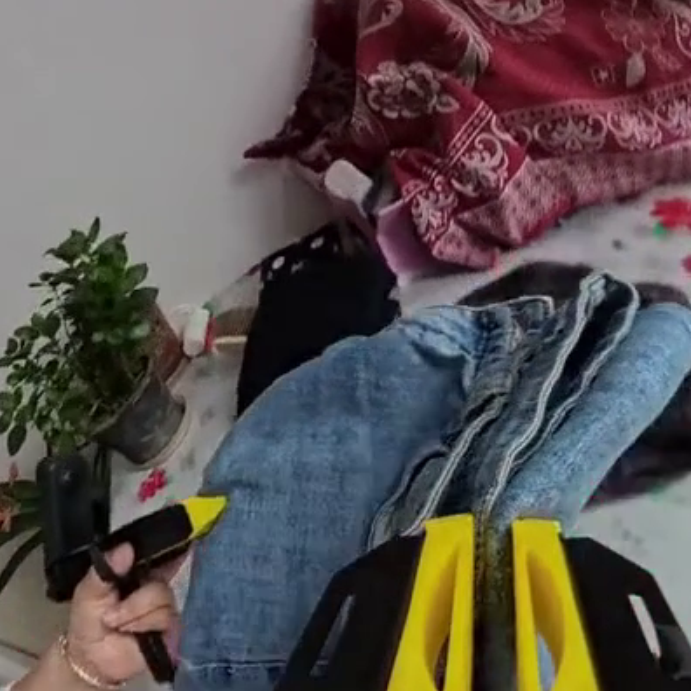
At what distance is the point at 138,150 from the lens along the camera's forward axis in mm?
1435

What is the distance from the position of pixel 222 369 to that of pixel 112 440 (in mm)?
378

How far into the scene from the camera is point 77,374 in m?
1.159

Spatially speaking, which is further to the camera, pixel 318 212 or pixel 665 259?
pixel 318 212

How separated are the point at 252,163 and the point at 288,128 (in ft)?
0.503

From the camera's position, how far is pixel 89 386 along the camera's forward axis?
3.888 ft

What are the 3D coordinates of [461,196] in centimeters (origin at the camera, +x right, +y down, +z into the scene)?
(23.9, -34.1, 109.5)

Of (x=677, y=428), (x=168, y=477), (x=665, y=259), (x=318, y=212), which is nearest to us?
(x=677, y=428)

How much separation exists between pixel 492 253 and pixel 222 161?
0.871 meters

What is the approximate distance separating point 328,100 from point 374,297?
2.322ft

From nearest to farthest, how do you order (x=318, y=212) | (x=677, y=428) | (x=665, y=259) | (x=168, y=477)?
(x=677, y=428)
(x=665, y=259)
(x=168, y=477)
(x=318, y=212)

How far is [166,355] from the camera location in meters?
1.539

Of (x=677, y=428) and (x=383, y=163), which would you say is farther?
(x=383, y=163)

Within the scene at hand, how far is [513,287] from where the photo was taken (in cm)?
76.3

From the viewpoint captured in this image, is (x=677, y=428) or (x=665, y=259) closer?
(x=677, y=428)

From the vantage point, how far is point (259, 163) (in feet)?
5.052

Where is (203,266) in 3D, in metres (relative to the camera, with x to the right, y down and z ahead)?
(-0.465, -0.274, 1.659)

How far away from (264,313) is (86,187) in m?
0.757

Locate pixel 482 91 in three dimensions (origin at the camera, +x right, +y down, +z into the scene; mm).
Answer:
(257, -574, 1032)

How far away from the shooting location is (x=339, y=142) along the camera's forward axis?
4.514 feet

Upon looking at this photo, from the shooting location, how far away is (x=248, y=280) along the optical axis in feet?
5.324

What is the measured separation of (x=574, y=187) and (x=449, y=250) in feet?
1.119

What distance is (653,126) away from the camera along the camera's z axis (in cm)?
103.2
